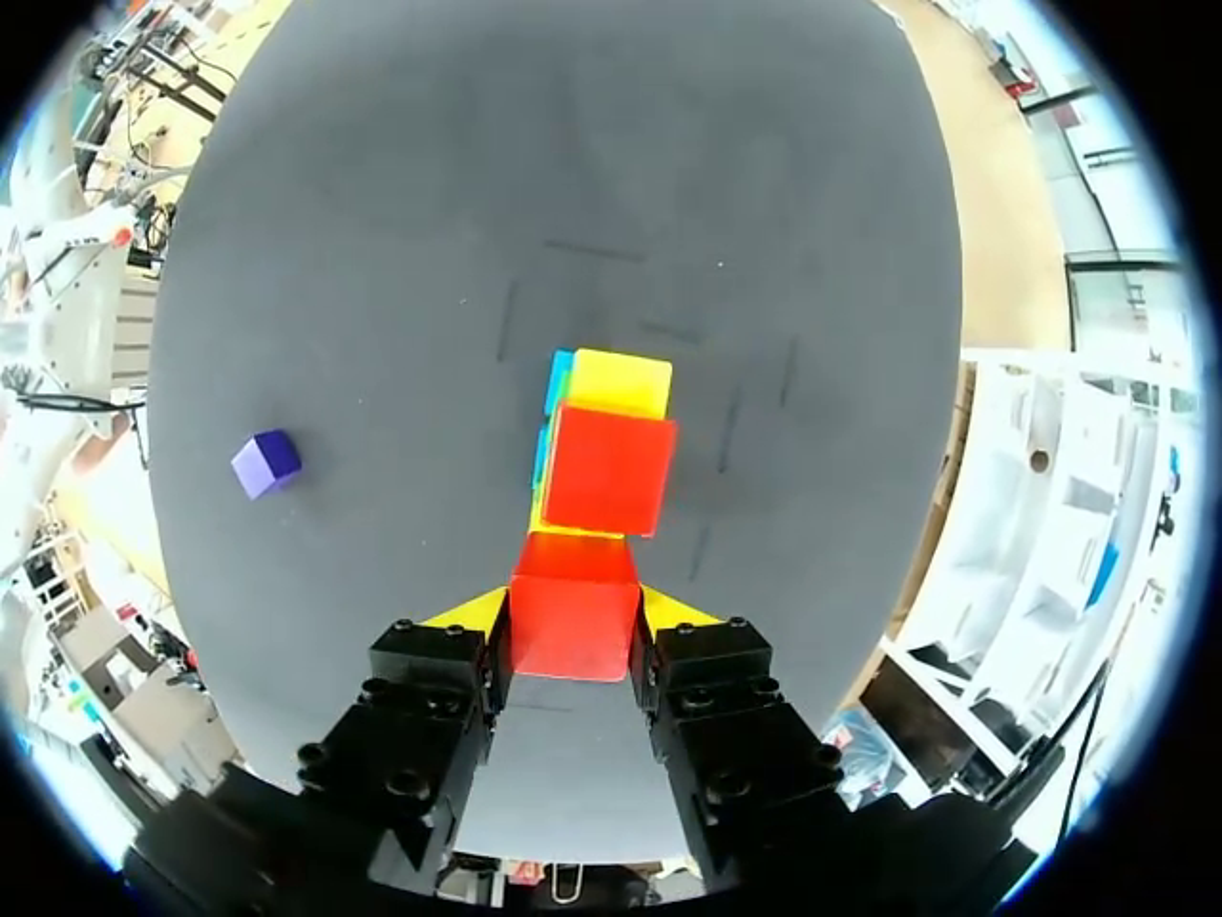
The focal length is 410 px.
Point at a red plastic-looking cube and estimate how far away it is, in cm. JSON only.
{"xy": [608, 457], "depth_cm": 9.9}
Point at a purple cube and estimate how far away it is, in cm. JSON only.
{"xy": [270, 463], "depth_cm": 18.0}
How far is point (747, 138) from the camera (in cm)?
18.2
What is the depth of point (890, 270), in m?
0.20
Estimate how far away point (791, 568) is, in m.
0.23
